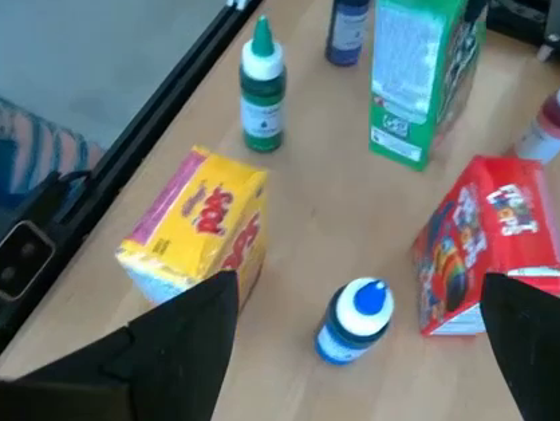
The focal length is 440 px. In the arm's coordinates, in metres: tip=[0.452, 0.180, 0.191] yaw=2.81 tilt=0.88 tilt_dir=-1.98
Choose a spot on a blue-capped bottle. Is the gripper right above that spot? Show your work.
Blue-capped bottle: pixel (357, 319)
Where the gripper would land: (310, 397)
Error right in the picture ≈ 0.016 m
Error up in the picture ≈ 0.025 m
Picture right, in the arm's axes = (cos(yaw), sin(yaw)) = (cos(2.81), sin(2.81)) = (-0.946, 0.326)
Picture up, in the arm's axes = (-sin(yaw), cos(yaw)) = (-0.326, -0.946)
Move = error right × picture right + error up × picture up = 0.016 × (-0.946, 0.326) + 0.025 × (-0.326, -0.946) = (-0.023, -0.018) m
Goal = tip + move = (0.452, 0.180) + (-0.023, -0.018) = (0.429, 0.162) m
Length of the move = √((-0.023)² + (-0.018)²) = 0.029 m
Lined up (within 0.02 m)? 0.029 ≥ 0.02, so no
